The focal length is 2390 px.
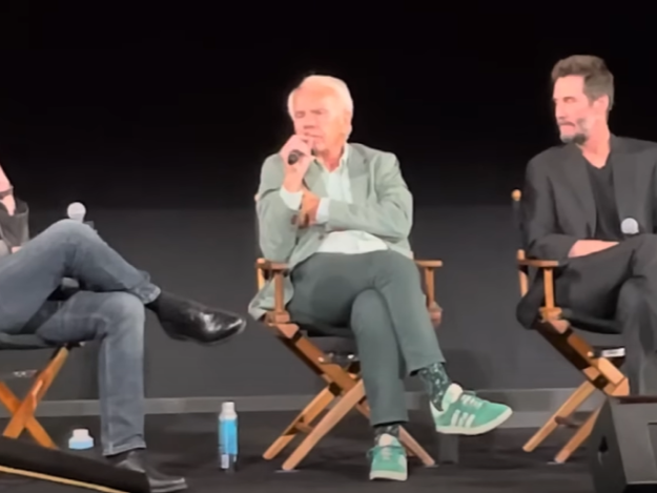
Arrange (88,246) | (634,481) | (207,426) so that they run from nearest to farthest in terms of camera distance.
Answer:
(634,481) → (88,246) → (207,426)

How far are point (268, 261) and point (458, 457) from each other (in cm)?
84

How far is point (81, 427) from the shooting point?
8.19 metres

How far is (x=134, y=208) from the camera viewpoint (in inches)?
344

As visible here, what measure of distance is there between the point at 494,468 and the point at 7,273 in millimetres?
1450

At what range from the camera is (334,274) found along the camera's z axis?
633 cm

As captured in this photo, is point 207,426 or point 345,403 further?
point 207,426

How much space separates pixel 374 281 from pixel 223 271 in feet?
8.41

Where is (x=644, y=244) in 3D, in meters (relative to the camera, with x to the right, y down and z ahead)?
(0.84, -0.01, 6.35)

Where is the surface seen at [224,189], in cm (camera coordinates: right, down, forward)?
(-38, -21, 877)

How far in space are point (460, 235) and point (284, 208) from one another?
2492 mm

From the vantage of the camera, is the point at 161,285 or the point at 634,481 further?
the point at 161,285

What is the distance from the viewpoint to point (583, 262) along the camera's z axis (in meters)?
6.49

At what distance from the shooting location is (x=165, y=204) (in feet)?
28.7

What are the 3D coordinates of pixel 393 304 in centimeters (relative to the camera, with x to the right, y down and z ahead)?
(17, 15, 615)

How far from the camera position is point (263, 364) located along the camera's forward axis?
28.9 feet

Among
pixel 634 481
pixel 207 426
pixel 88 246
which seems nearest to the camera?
pixel 634 481

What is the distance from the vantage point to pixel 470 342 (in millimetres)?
8861

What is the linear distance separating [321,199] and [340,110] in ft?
1.27

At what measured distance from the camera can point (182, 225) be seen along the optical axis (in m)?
8.76

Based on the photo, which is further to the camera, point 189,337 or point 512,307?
point 512,307

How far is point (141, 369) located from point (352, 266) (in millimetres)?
731

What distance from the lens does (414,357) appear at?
6046 mm
